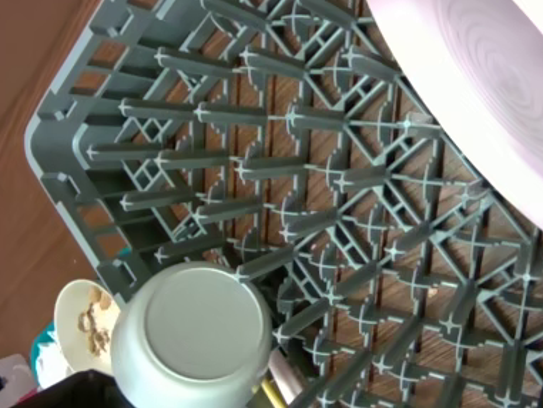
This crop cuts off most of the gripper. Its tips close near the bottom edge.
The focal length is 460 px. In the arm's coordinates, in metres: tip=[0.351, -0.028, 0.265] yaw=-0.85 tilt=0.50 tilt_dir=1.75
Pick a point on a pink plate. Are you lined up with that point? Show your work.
Pink plate: at (513, 59)
Going straight down, the gripper lands at: (478, 220)
Offset right in the image ≈ 0.020 m
Offset up in the image ≈ 0.100 m
Image right, in the arm's axes = (cos(yaw), sin(yaw)) = (cos(-0.85), sin(-0.85)) = (0.660, -0.751)
Image up, in the arm's axes = (-sin(yaw), cos(yaw)) = (0.751, 0.660)
Move = offset right × image right + offset up × image up = 0.020 × (0.660, -0.751) + 0.100 × (0.751, 0.660) = (0.088, 0.051) m
Goal = tip + move = (0.351, -0.028) + (0.088, 0.051) = (0.439, 0.023) m
Distance to move = √(0.088² + 0.051²) = 0.102 m
Lined up (within 0.02 m)? 0.102 ≥ 0.02, so no
